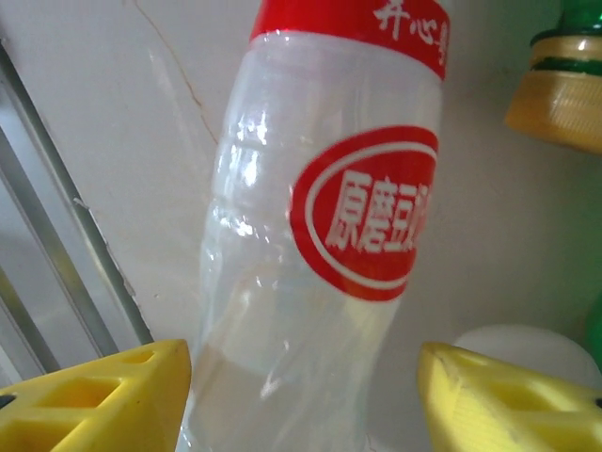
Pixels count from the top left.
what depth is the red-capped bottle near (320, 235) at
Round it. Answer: 0.07 meters
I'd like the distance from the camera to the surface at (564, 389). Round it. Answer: 0.07 meters
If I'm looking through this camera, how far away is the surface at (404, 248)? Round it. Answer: 0.08 meters
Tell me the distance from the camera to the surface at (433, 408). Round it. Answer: 0.09 meters
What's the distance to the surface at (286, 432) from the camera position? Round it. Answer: 0.09 meters
